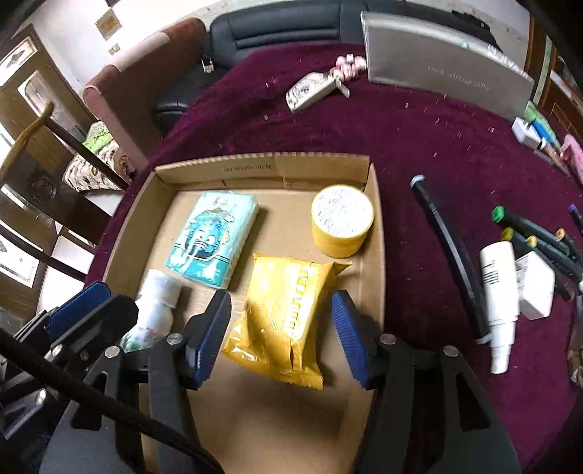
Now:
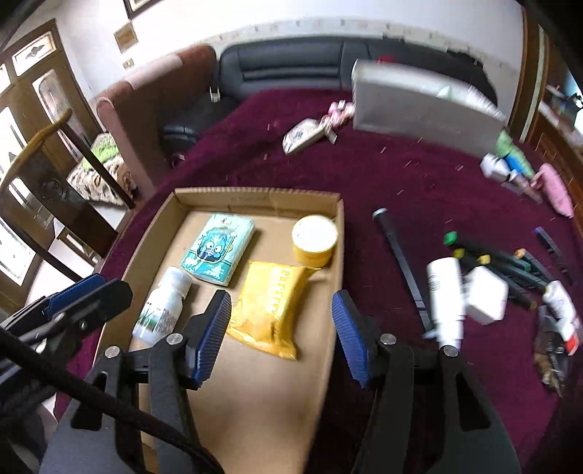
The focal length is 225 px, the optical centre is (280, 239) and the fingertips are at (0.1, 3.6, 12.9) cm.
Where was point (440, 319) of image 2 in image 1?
[498, 320]
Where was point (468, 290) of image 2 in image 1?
[520, 281]
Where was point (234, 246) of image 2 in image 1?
[231, 235]
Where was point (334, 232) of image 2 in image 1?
[369, 208]
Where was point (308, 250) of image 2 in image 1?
[335, 235]
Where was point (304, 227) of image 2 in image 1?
[326, 202]
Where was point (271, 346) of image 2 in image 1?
[290, 373]
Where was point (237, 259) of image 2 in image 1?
[236, 252]
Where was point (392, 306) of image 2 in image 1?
[440, 305]
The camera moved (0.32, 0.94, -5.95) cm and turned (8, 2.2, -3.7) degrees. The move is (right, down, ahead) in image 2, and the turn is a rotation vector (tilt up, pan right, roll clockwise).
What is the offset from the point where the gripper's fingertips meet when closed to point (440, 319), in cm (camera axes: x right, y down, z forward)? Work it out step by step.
Same point in image 1: (498, 320)
Lens distortion: too large to triangulate
Depth by eye ≈ 15.0 cm
Right of the camera ≈ 14.0 cm
Down from the camera ≈ 6.9 cm
From the fingertips = (right, down, depth) - fingertips = (14.0, 6.9, 15.0) - (0.1, 3.6, 12.9) = (13.9, 3.3, 2.1) cm
Would closing now pinch that exact spot? no
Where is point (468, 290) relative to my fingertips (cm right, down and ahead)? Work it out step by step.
Same point in image 1: (520, 281)
Lens distortion: too large to triangulate
Depth by eye ≈ 15.4 cm
Right of the camera ≈ 17.9 cm
Down from the camera ≈ 4.9 cm
From the fingertips = (right, down, depth) - fingertips = (17.9, 4.9, 15.4) - (0.1, 3.6, 12.9) = (17.8, 1.3, 2.5) cm
Would closing now pinch that exact spot? no
